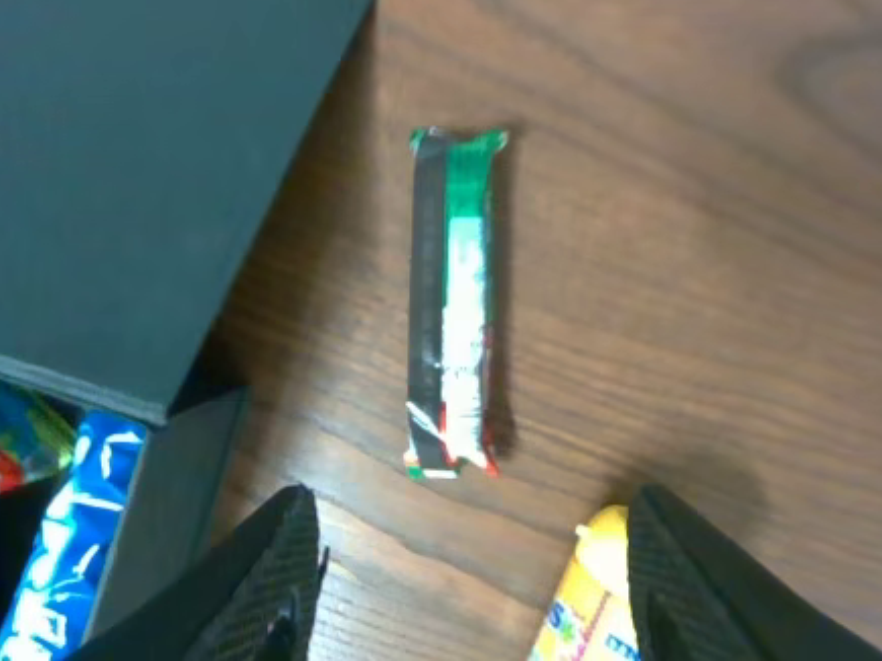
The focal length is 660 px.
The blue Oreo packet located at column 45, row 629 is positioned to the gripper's left.
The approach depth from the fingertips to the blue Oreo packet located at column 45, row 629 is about 0.083 m.
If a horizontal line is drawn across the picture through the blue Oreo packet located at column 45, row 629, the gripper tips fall above it.
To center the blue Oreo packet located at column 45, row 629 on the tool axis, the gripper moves 0.145 m left and 0.127 m down.
